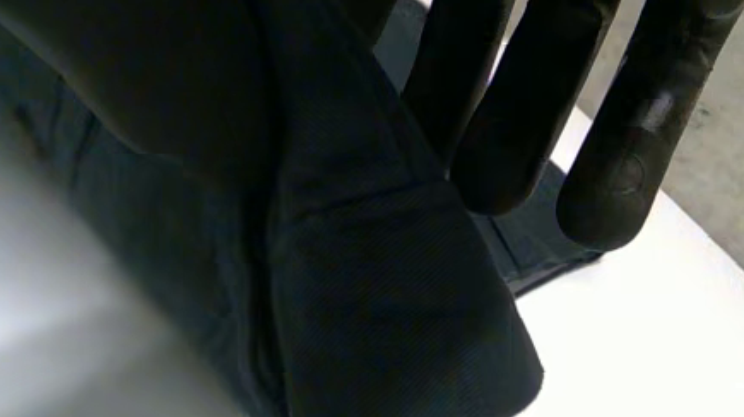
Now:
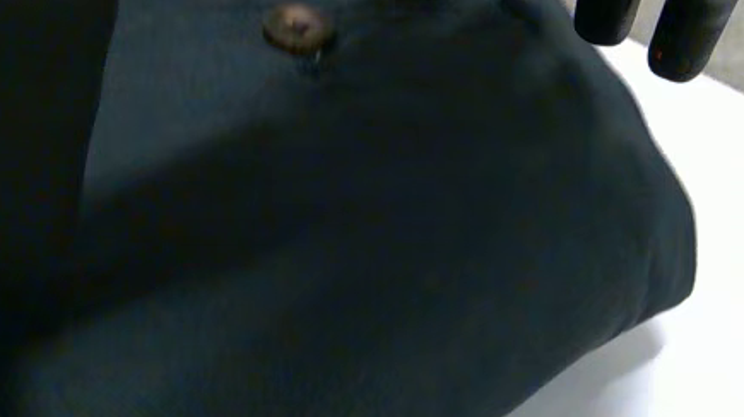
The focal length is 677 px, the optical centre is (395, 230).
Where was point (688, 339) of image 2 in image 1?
[555, 320]
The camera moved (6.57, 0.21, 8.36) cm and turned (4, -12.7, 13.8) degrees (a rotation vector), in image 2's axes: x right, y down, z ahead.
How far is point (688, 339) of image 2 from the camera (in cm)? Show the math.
Same point in image 1: (555, 320)
Lens distortion: small
Corrected for the turn = (555, 320) rotated by (-4, 12.7, -13.8) degrees = (752, 314)
Parallax in x = 752 - 688 = 64 px
Pixels from centre = 752 - 395 = 357 px
Depth = (focal length * move right - pixels from centre * move ahead) / parallax = (677 * 6.57 - 357 * 8.36) / 64 = (4447.89 - 2984.52) / 64 = 1463.37 / 64 = 22.9 cm
